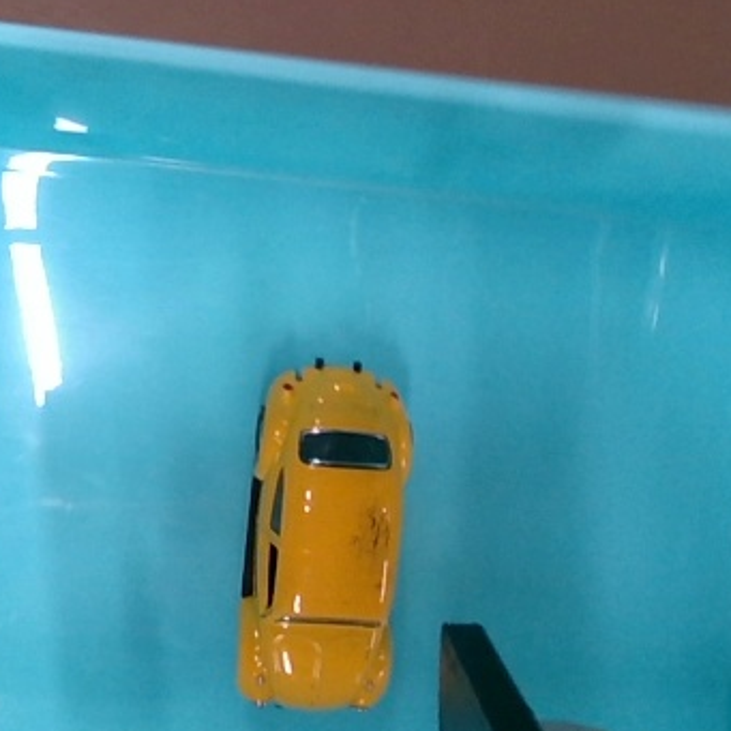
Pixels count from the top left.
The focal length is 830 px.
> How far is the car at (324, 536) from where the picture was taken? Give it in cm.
Depth: 21.5 cm.
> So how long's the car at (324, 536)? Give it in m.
Maybe 0.091 m.
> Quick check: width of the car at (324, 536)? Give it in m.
Somewhere near 0.040 m.
